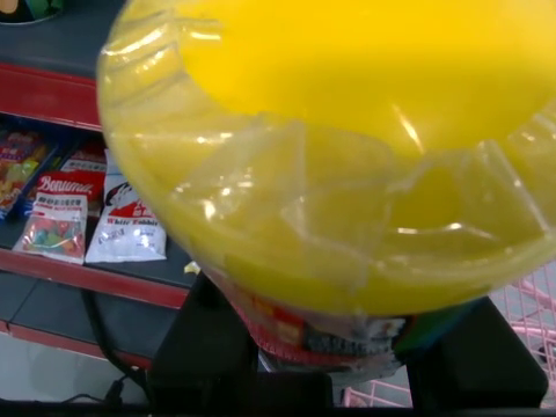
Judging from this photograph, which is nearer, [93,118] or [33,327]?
[93,118]

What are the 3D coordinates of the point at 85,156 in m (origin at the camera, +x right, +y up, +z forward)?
(-0.387, 0.103, 0.775)

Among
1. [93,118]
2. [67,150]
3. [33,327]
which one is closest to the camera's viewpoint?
[93,118]

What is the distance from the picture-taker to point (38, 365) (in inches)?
40.45

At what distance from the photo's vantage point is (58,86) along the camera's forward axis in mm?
302

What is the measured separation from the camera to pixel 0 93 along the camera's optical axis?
317 mm

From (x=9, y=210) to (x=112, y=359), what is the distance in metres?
0.48

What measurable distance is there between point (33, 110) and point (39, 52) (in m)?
0.05

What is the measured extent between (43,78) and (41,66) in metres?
0.01

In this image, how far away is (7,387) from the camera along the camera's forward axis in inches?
39.64

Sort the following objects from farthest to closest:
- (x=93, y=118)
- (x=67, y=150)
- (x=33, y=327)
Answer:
1. (x=33, y=327)
2. (x=67, y=150)
3. (x=93, y=118)

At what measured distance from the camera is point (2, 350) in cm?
104.9

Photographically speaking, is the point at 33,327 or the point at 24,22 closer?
the point at 24,22

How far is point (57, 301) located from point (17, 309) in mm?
100

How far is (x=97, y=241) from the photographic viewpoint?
67.1cm

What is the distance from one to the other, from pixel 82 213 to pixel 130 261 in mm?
123

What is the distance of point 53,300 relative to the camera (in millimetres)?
1051

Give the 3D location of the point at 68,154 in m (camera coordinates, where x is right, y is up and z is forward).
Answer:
(-0.423, 0.109, 0.782)

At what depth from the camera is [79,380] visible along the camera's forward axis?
1.01 m

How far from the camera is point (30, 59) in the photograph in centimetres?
30.9

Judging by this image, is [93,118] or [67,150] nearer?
[93,118]

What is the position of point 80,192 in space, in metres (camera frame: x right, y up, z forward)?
(-0.354, 0.028, 0.691)

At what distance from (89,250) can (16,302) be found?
1.855 feet
